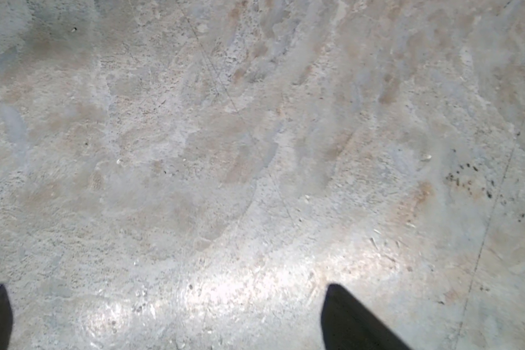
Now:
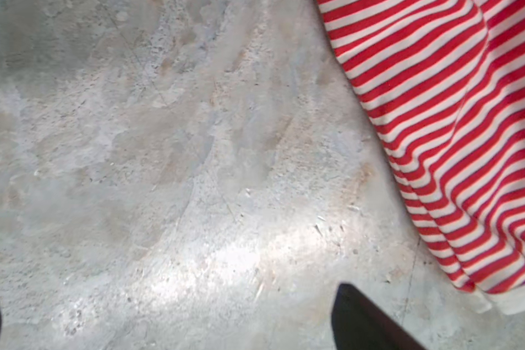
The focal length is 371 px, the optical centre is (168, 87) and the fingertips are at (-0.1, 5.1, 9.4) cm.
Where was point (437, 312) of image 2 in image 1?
[493, 340]
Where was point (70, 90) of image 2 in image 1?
[153, 90]
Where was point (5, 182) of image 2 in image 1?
[91, 167]
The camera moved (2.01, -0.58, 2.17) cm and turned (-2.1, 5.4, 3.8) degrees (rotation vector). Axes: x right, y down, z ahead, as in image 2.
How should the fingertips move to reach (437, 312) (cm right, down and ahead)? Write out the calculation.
Same point in image 1: (493, 340)
Lens distortion: small
Corrected for the turn = (493, 340) rotated by (2.1, -5.4, -3.8) degrees = (443, 284)
Disparity in y = 284 - 312 = -28 px
Pixels from centre = 284 - 87 = 197 px
Depth = (focal length * move down - pixels from centre * move ahead) / disparity = (371 * (-0.58) - 197 * 2.17) / (-28) = (-215.18 - 427.49) / (-28) = -642.67 / (-28) = 23.0 cm
Right of the camera ≈ 16.8 cm
Down from the camera ≈ 13.1 cm
Offset = (right, down, depth) - fingertips = (16.8, 13.1, 23.0) - (-0.1, 5.1, 9.4) = (16.9, 8.0, 13.6) cm
Between the fingers? no
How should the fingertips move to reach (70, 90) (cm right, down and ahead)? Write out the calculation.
Same point in image 1: (153, 90)
Lens distortion: small
Corrected for the turn = (153, 90) rotated by (2.1, -5.4, -3.8) degrees = (118, 79)
Disparity in x = 118 - 70 = 48 px
Pixels from centre = 118 - 168 = -50 px
Depth = (focal length * move right - pixels from centre * move ahead) / disparity = (371 * 2.01 - (-50) * 2.17) / 48 = (745.71 - (-108.5)) / 48 = 854.21 / 48 = 17.8 cm
Right of the camera = (x - centre x) * depth / focal length = (70 - 168) * 17.8 / 371 = -4.7 cm
Down from the camera = (y - centre y) * depth / focal length = (90 - 87) * 17.8 / 371 = 0.1 cm
Offset = (right, down, depth) - fingertips = (-4.7, 0.1, 17.8) - (-0.1, 5.1, 9.4) = (-4.6, -5.0, 8.4) cm
Between the fingers? no
